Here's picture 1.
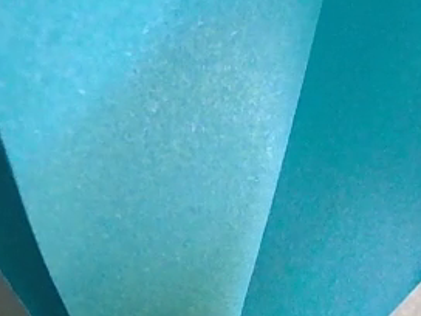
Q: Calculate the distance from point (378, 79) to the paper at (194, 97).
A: 4.0 centimetres
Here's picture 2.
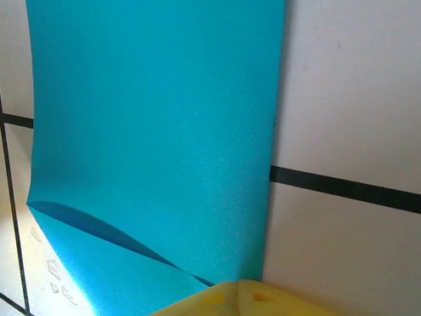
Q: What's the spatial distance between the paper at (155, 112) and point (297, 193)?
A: 4.7 centimetres
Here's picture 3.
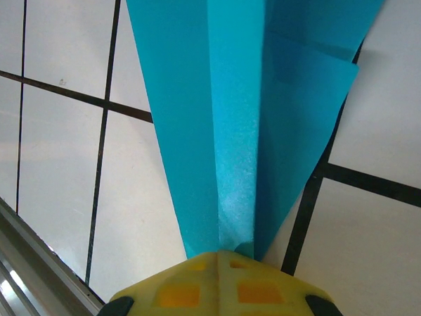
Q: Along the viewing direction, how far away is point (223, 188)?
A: 8.4 centimetres
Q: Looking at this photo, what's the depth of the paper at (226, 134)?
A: 8.1 centimetres
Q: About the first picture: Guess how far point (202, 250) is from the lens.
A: 8.7 centimetres
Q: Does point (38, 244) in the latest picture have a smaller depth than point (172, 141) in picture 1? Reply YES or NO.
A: NO
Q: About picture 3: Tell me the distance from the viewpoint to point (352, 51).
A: 6.5 centimetres
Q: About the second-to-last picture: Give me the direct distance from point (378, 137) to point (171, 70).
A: 5.5 centimetres
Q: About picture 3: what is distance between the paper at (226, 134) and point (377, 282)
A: 5.4 centimetres
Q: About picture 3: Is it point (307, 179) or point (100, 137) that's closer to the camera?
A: point (307, 179)
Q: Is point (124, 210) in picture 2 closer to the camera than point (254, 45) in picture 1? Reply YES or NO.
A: NO
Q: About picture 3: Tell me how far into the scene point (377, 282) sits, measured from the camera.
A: 6.7 centimetres
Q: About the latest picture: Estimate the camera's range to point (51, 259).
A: 18.9 centimetres
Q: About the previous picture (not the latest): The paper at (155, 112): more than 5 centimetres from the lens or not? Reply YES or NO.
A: YES
